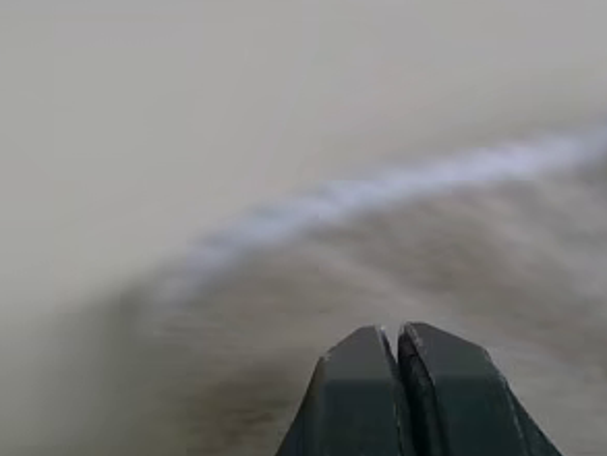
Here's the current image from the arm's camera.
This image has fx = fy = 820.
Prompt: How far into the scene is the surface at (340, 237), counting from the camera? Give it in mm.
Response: It's roughly 136 mm from the lens.

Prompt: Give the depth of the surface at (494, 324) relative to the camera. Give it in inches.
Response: Approximately 5.1 in.

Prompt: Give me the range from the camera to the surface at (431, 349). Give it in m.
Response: It's about 0.082 m away.

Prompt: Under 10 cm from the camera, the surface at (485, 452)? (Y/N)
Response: Y

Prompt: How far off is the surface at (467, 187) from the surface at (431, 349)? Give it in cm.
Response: Best guess: 7.9 cm.

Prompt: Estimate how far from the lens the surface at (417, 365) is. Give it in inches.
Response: About 3.1 in.

